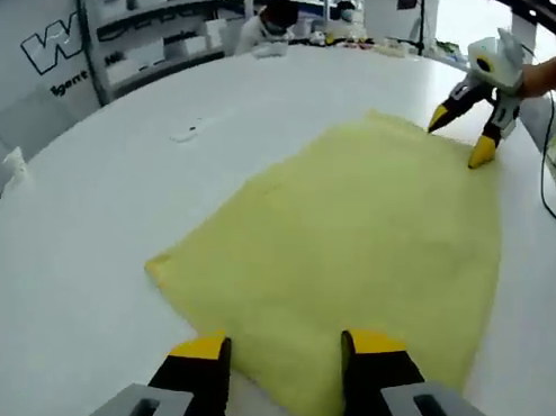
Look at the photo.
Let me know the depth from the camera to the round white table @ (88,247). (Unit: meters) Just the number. 0.178
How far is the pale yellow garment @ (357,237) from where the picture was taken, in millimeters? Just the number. 167
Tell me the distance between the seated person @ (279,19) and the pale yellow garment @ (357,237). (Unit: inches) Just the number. 60.7
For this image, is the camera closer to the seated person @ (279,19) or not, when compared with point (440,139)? no
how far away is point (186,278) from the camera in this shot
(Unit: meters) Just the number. 0.150
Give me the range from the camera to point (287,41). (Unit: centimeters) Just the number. 137.3
